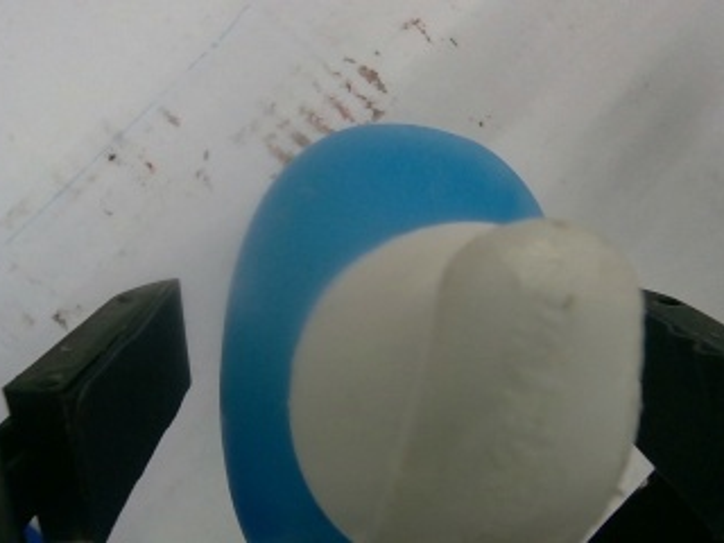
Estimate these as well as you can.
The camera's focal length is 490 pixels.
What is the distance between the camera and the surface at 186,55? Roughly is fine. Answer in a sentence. The depth is 220 mm.
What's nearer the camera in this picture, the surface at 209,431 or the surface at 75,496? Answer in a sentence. That's the surface at 75,496.
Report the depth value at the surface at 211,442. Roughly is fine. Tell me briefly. Estimated at 223 mm.
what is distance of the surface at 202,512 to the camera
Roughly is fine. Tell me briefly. Roughly 223 mm.
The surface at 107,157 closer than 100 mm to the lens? No
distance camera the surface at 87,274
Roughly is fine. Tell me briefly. Close to 215 mm.
